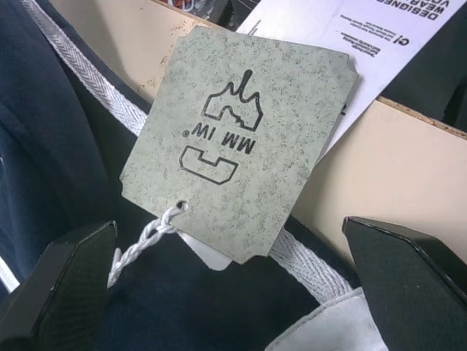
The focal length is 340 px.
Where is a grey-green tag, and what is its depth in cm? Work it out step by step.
Position in the image: (247, 107)
Edges: (184, 231), (276, 41)
Size in the image = √((276 - 184)² + (231 - 41)²) = 211 px
True size ≈ 7.0 cm
Distance = focal length × true size / size in the image = 340 × 7.0 / 211 = 11.3 cm
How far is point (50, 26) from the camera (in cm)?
14.3
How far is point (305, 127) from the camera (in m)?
0.102
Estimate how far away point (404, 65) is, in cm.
9.6
